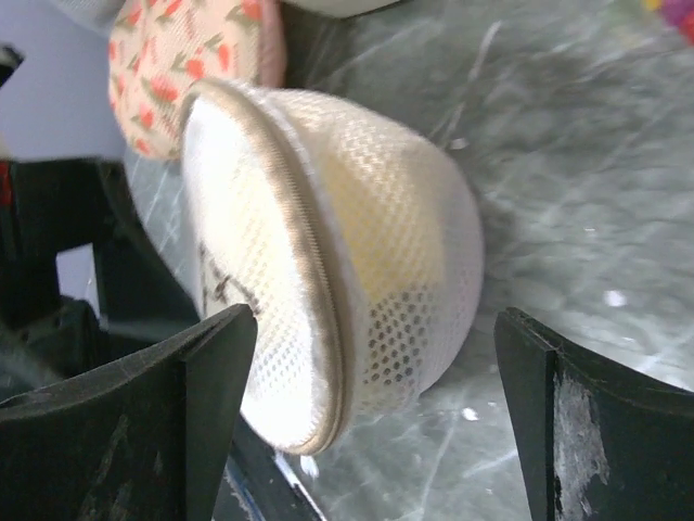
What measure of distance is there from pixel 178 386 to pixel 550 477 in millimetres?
79

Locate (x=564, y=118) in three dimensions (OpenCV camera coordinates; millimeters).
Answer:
(99, -64, 204)

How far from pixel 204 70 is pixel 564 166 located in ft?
0.909

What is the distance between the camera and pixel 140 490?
85 millimetres

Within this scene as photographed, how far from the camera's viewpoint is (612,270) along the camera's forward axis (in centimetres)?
18.7

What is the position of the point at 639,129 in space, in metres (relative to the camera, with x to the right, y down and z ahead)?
(0.120, -0.054, 0.181)

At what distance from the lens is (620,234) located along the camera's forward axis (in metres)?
0.185

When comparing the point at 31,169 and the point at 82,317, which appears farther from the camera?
the point at 82,317

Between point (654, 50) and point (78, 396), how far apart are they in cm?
22.1

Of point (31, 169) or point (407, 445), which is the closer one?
point (31, 169)

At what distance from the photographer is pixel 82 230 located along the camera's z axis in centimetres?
27.2

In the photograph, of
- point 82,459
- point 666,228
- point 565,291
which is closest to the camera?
point 82,459

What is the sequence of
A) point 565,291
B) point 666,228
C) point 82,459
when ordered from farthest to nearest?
point 565,291 > point 666,228 > point 82,459

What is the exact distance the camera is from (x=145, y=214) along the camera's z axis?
583 mm

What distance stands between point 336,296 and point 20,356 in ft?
0.425

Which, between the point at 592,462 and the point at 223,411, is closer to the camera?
the point at 592,462

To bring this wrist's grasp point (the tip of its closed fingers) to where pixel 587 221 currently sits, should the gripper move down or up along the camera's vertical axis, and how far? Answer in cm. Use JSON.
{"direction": "up", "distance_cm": 3.5}

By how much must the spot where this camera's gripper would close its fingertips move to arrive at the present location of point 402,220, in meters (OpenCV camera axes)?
(0.010, -0.031, 0.011)

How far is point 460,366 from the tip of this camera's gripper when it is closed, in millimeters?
113

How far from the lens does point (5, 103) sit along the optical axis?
1.900ft

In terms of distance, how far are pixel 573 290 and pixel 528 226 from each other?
0.037 m

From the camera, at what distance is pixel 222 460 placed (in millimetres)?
123

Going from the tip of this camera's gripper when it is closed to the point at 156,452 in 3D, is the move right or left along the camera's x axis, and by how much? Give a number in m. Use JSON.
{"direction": "left", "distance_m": 0.044}

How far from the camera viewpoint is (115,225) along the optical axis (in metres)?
0.271

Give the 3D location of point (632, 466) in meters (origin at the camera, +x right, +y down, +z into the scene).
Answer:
(0.039, 0.028, 0.060)

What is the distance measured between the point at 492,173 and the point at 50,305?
247mm

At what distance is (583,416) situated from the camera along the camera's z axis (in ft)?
0.246
